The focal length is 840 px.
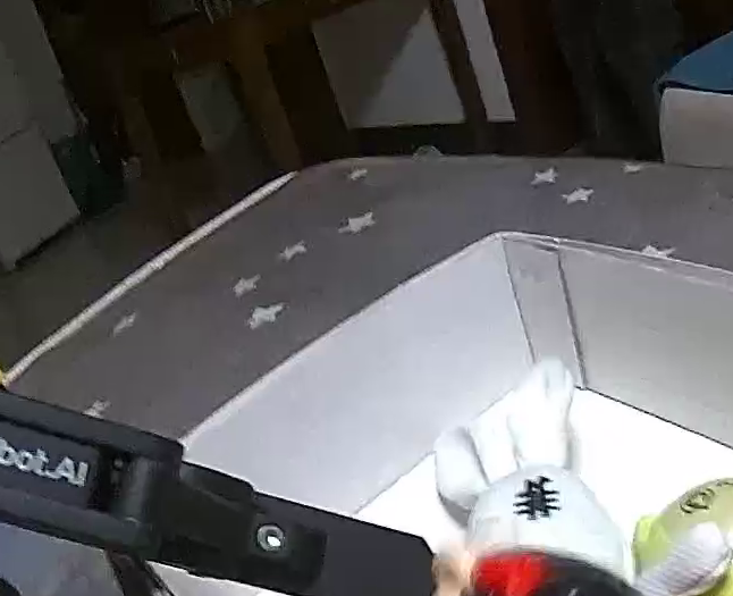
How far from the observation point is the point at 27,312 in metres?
3.426

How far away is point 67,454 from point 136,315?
52.4cm

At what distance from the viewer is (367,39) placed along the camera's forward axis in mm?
2809

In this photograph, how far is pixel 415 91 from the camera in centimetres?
279.4

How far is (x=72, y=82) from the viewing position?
4467 millimetres

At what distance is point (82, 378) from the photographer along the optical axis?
0.576m

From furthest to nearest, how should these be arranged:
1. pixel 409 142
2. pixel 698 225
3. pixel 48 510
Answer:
pixel 409 142 → pixel 698 225 → pixel 48 510

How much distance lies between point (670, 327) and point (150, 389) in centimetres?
33.7

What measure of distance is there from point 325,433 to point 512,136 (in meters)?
2.415

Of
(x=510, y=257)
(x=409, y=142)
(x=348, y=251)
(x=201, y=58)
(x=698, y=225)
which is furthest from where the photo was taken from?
(x=409, y=142)

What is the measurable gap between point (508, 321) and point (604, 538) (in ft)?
0.479

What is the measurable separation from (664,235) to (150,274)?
0.438 m

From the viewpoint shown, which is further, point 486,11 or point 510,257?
point 486,11

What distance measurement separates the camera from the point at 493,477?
26.5 centimetres

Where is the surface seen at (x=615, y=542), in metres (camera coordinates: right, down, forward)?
(0.065, 0.064, 0.208)

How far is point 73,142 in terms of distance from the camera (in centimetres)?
439.7

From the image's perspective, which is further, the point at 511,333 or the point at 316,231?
the point at 316,231

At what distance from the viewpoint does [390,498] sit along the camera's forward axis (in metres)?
0.322

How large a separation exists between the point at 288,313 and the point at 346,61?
101.35 inches

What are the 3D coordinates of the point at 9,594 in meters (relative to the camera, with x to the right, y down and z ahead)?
(-0.082, 0.059, 0.168)

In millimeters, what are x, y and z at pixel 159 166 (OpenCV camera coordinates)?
(-680, -448, 2690)

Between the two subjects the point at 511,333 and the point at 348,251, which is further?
the point at 348,251

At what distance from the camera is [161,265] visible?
0.719 metres
